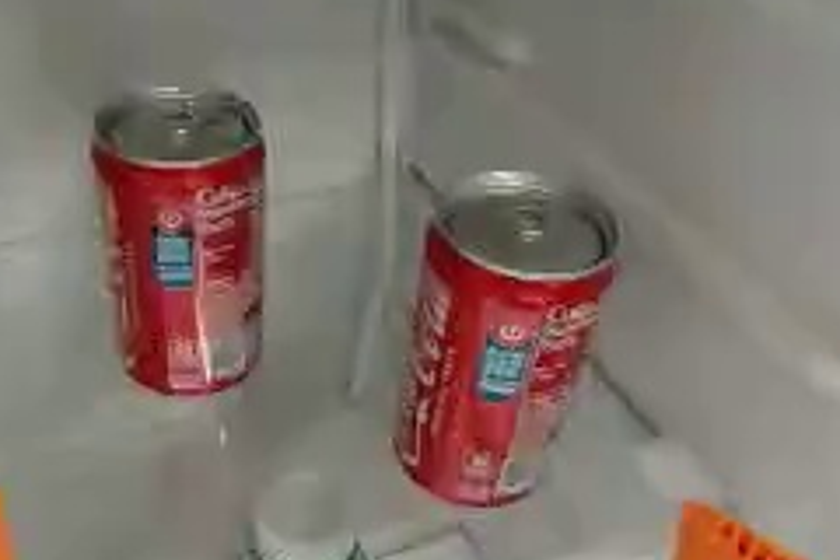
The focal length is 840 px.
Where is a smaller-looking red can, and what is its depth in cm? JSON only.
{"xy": [173, 155], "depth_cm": 26.1}
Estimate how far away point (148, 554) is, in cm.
47.3
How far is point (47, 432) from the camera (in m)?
0.487
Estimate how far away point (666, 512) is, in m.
0.303
